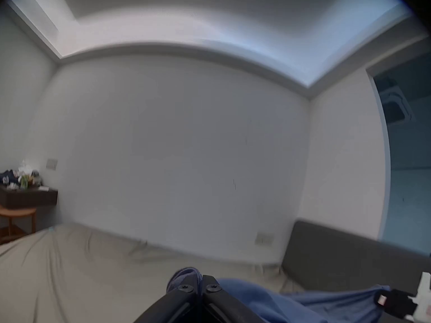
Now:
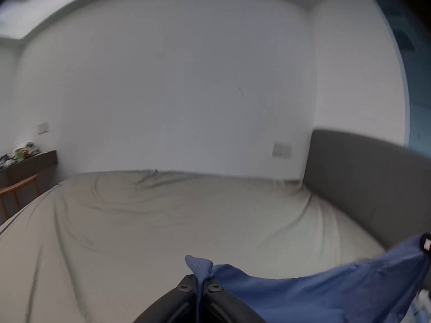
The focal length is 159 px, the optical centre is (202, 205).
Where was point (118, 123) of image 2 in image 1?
[120, 189]
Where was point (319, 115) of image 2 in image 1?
[304, 205]
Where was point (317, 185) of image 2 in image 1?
[294, 270]
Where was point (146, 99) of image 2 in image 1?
[149, 174]
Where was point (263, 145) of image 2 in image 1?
[247, 233]
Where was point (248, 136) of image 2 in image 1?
[234, 224]
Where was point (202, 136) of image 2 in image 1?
[192, 219]
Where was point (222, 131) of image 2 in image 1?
[212, 218]
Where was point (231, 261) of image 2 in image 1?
out of view
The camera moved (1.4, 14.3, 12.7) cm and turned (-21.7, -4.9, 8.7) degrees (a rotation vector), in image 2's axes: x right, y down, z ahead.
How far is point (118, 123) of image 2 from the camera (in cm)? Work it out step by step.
Same point in image 1: (120, 189)
Lens distortion: too large to triangulate
Depth ≈ 99.8 cm
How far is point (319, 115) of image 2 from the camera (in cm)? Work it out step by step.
Same point in image 1: (304, 205)
Lens distortion: too large to triangulate
Depth ≈ 93.2 cm
